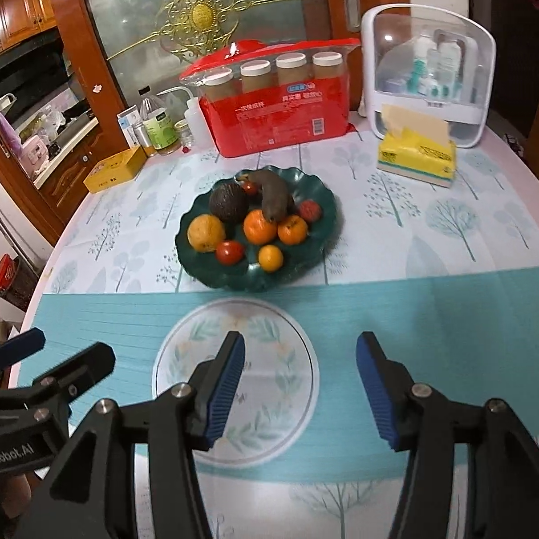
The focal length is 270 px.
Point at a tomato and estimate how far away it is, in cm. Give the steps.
Location: (231, 250)
Opposite edges: (215, 253), (244, 253)
Span in the image = 244 - 215 = 29 px
Real span ~ 3.9 cm
Depth = focal length * real span / span in the image = 270 * 3.9 / 29 = 36.3 cm
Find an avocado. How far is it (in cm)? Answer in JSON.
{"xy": [228, 204], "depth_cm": 36.5}
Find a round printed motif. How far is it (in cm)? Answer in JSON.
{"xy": [277, 389], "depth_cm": 26.6}
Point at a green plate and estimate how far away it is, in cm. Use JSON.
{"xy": [245, 276], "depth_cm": 34.7}
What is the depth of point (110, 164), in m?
0.571
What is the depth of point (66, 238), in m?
0.492
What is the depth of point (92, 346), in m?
0.105
